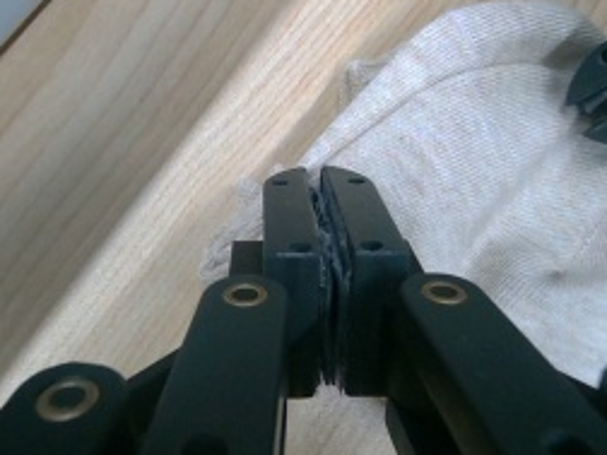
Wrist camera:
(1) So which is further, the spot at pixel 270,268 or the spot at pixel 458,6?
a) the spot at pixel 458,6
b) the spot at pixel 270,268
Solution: a
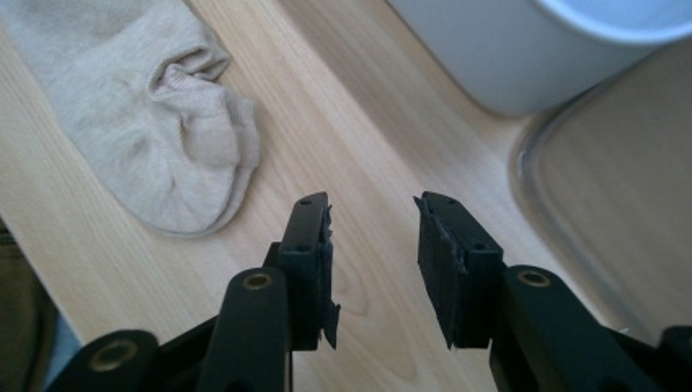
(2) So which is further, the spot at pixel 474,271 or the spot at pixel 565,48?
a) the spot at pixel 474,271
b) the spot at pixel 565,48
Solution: b
